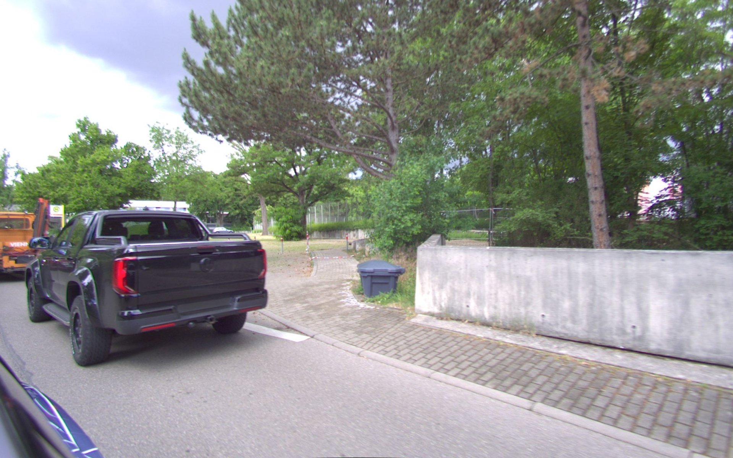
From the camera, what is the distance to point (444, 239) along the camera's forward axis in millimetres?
5579

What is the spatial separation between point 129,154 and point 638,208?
41.1 meters

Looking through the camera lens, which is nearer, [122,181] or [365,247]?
[365,247]

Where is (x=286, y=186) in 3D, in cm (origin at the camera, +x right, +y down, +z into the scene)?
(-690, -376, 3560)

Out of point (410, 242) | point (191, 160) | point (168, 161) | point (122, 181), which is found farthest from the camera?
point (191, 160)

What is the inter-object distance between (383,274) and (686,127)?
1378cm

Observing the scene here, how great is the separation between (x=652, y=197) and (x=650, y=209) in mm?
2255

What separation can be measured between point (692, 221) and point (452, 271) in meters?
12.3

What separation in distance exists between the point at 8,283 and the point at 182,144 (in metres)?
32.3

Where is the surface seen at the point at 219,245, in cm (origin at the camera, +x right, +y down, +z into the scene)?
(-145, 17, 389)

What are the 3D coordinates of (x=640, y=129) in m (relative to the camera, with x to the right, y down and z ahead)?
(9.96, -3.40, 13.56)

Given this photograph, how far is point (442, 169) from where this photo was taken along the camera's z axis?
1098cm

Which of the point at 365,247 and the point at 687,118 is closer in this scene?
the point at 365,247

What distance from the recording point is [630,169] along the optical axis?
11941 mm

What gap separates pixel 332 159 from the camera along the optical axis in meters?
33.7

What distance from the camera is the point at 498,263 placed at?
492 cm

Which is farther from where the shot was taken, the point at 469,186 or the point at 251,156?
the point at 251,156

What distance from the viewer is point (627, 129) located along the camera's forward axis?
39.8 feet

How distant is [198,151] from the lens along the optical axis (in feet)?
130

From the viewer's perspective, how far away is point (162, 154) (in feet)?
132

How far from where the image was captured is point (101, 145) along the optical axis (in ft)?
122

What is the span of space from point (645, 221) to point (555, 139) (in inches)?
169

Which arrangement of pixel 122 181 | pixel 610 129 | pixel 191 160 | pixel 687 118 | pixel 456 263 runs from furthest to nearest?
1. pixel 191 160
2. pixel 122 181
3. pixel 687 118
4. pixel 610 129
5. pixel 456 263
